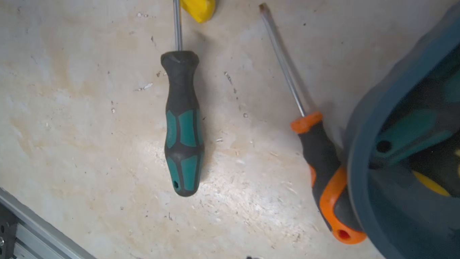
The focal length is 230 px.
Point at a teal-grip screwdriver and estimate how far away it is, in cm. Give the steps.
Position in the image: (183, 143)
Edge pixels: (160, 59), (198, 57)
Size in the image = sqrt((198 - 160)^2 + (59 - 57)^2) = 38 px
Real size ≈ 2.6 cm
Distance from the camera = focal length * real size / size in the image = 230 * 2.6 / 38 = 15.7 cm
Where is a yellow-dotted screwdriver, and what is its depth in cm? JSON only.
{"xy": [197, 1], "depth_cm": 14.8}
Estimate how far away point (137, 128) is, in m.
0.20
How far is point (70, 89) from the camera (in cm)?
21.9
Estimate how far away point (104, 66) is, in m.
0.20
